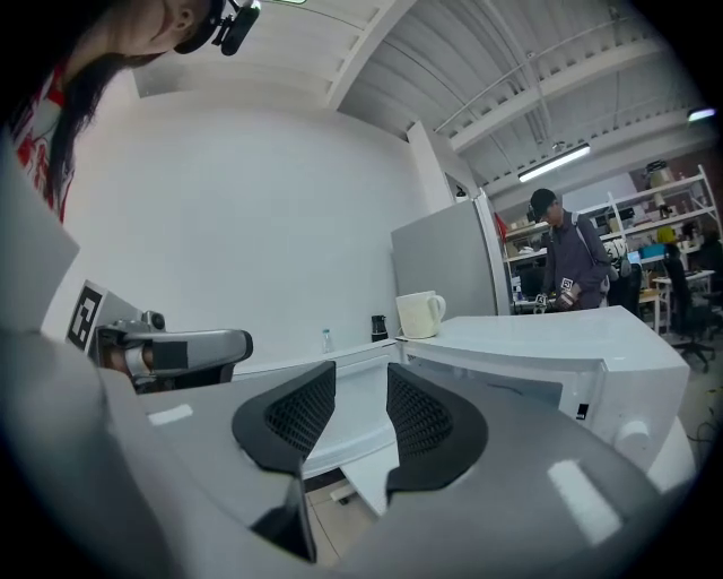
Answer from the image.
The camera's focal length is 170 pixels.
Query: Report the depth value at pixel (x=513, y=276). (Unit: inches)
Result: 89.9 inches
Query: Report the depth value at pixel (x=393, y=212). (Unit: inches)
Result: 46.3 inches
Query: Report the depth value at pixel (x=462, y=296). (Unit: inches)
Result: 27.2 inches
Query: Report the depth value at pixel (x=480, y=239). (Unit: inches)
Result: 24.2 inches
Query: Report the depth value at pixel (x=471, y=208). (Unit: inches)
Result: 24.7 inches
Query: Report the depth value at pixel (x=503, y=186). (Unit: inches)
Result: 87.7 inches
